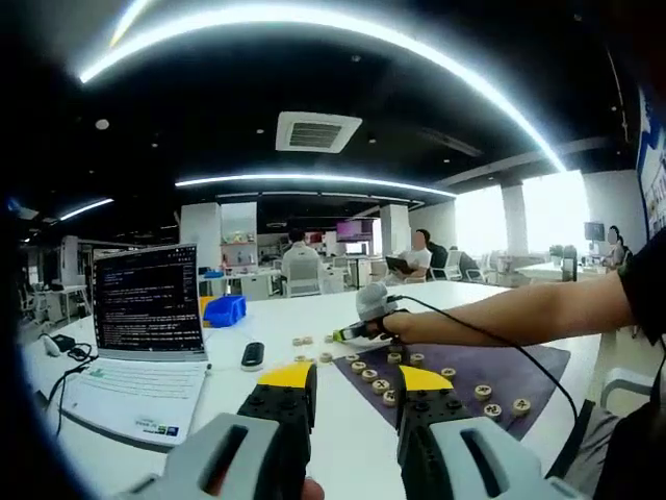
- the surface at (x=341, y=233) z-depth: 363 cm
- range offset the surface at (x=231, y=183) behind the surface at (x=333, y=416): 376 cm
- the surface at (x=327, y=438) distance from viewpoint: 21 cm
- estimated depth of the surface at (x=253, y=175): 356 cm
